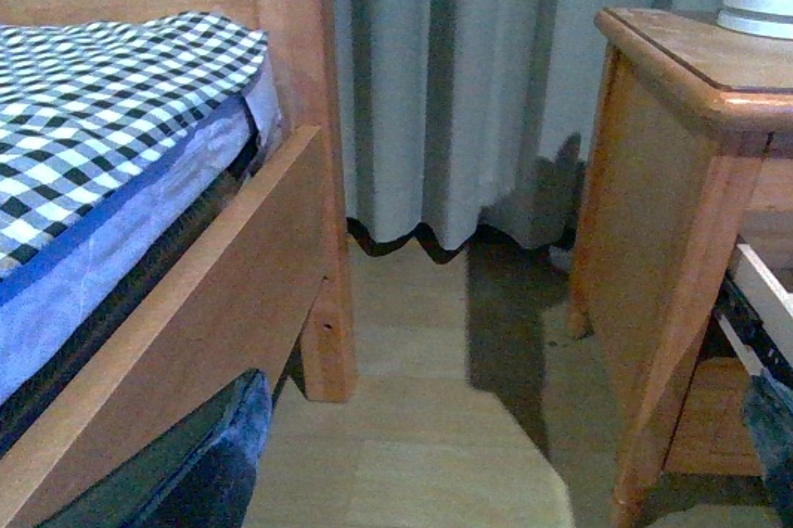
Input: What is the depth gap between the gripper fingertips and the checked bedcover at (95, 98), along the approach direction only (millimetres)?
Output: 261 mm or so.
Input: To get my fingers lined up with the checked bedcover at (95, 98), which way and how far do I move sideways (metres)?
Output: 0.210 m left, more or less.
